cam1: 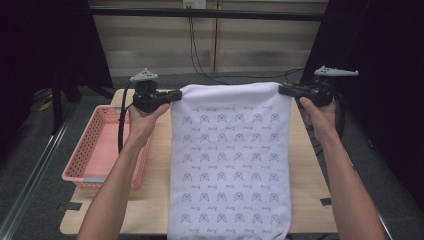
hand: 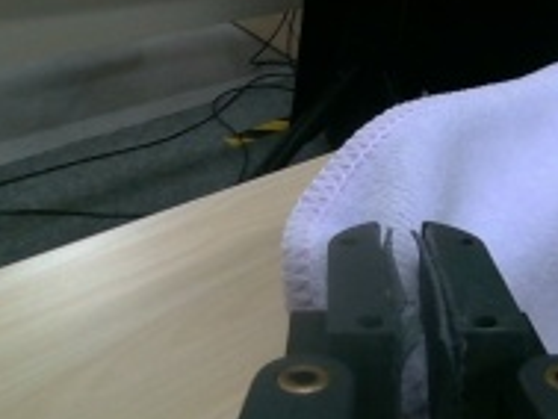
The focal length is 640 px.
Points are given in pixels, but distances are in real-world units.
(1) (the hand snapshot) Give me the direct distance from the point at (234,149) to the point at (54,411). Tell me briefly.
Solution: About 1408 mm apart.
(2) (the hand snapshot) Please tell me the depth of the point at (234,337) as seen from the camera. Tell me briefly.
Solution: Its depth is about 393 mm.
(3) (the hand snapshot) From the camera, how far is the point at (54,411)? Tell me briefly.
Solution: Somewhere near 342 mm.
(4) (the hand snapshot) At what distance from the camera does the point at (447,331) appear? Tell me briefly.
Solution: I'd estimate 81 mm.
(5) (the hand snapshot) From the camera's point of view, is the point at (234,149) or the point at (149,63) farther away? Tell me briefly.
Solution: It would be the point at (149,63).
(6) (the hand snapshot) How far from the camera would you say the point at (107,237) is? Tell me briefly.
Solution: Looks like 451 mm.
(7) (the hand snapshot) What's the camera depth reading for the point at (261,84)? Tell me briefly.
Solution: Close to 2042 mm.
